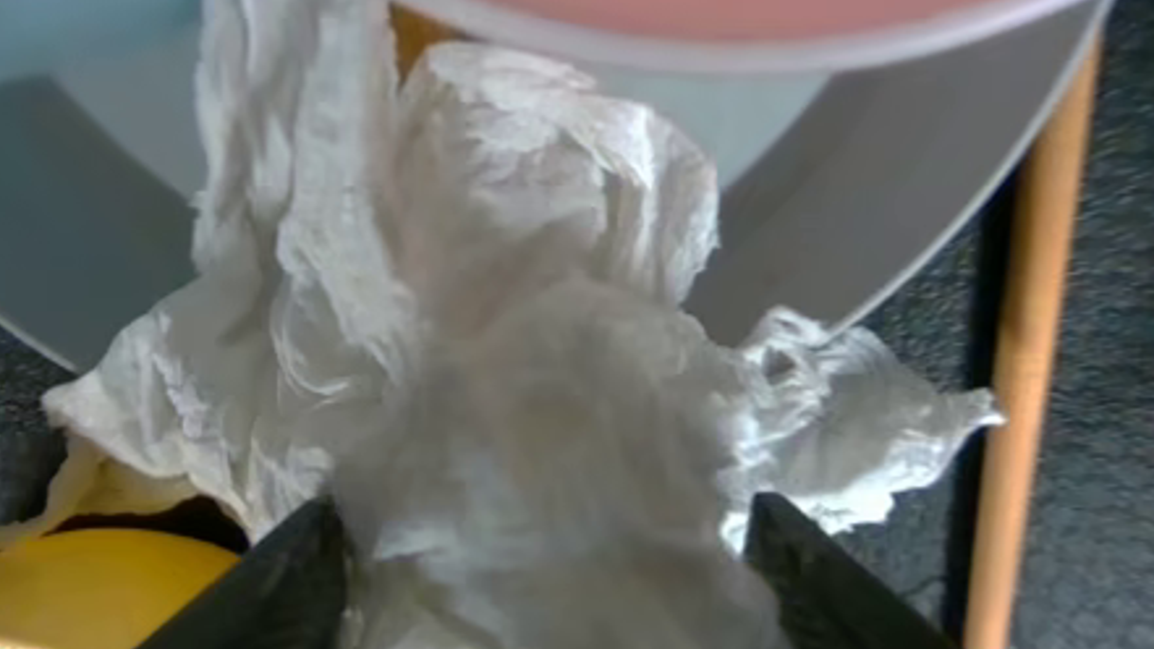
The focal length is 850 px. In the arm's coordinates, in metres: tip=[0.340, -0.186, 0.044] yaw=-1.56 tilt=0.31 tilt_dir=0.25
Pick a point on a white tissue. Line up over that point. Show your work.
White tissue: at (430, 354)
Going straight down, the gripper lands at: (544, 541)
Offset right in the picture ≈ -0.013 m
Offset up in the picture ≈ 0.021 m
Picture right, in the arm's axes = (cos(yaw), sin(yaw)) = (cos(-1.56), sin(-1.56)) = (0.011, -1.000)
Picture up, in the arm's axes = (-sin(yaw), cos(yaw)) = (1.000, 0.011)
Move = offset right × picture right + offset up × picture up = -0.013 × (0.011, -1.000) + 0.021 × (1.000, 0.011) = (0.021, 0.013) m
Target = tip + move = (0.340, -0.186) + (0.021, 0.013) = (0.361, -0.173) m
Distance to move = √(0.021² + 0.013²) = 0.025 m
Lined up already (within 0.02 m)? 0.025 ≥ 0.02, so no
